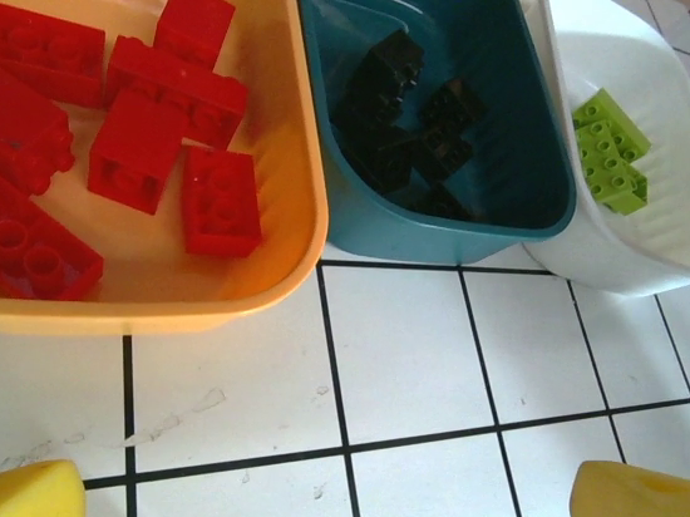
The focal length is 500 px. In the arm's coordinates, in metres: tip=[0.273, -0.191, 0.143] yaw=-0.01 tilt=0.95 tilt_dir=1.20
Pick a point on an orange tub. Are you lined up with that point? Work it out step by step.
Orange tub: pixel (154, 289)
Going straight down, the gripper lands at: (182, 500)
Error right in the picture ~ -0.023 m
Error up in the picture ~ 0.090 m
Picture right, in the arm's axes = (cos(yaw), sin(yaw)) = (cos(-0.01), sin(-0.01)) = (1.000, -0.010)
Picture up, in the arm's axes = (-sin(yaw), cos(yaw)) = (0.010, 1.000)
Move = error right * picture right + error up * picture up = -0.023 * (1.000, -0.010) + 0.090 * (0.010, 1.000) = (-0.022, 0.090) m
Target = tip + move = (0.273, -0.191) + (-0.022, 0.090) = (0.251, -0.101) m
Distance to move = sqrt((-0.022)**2 + 0.090**2) = 0.093 m
Lined up (within 0.02 m)? 0.093 >= 0.02, so no
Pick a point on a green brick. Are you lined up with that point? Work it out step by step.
Green brick: pixel (601, 107)
Going straight down, the gripper lands at: (182, 500)
Error right in the picture ~ 0.293 m
Error up in the picture ~ 0.296 m
Picture right, in the arm's axes = (cos(yaw), sin(yaw)) = (cos(-0.01), sin(-0.01)) = (1.000, -0.010)
Picture up, in the arm's axes = (-sin(yaw), cos(yaw)) = (0.010, 1.000)
Move = error right * picture right + error up * picture up = 0.293 * (1.000, -0.010) + 0.296 * (0.010, 1.000) = (0.296, 0.293) m
Target = tip + move = (0.273, -0.191) + (0.296, 0.293) = (0.569, 0.102) m
Distance to move = sqrt(0.296**2 + 0.293**2) = 0.416 m
Lined up (within 0.02 m)? 0.416 >= 0.02, so no
